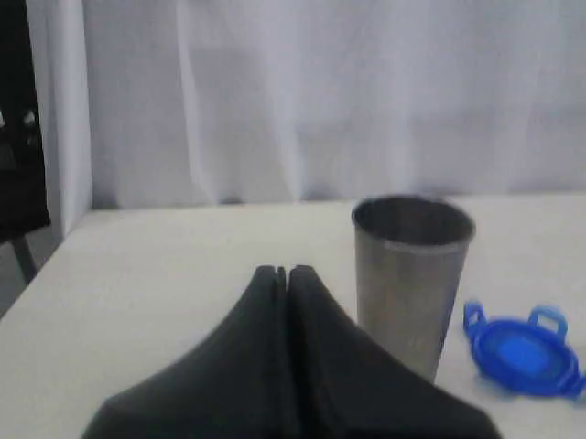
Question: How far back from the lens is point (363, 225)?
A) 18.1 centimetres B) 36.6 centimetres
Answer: B) 36.6 centimetres

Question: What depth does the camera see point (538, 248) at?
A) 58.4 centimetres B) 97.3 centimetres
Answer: A) 58.4 centimetres

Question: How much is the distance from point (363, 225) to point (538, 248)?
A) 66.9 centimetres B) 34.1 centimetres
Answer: B) 34.1 centimetres

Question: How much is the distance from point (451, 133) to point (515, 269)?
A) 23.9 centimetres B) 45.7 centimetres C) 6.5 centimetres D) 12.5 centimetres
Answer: A) 23.9 centimetres

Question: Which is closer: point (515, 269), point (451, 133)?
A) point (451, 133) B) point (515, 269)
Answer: B) point (515, 269)

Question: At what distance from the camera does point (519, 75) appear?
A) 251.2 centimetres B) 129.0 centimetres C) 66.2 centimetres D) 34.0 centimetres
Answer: C) 66.2 centimetres

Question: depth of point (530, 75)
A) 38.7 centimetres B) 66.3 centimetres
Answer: B) 66.3 centimetres

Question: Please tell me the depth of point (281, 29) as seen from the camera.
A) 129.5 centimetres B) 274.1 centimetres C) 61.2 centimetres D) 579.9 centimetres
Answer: C) 61.2 centimetres

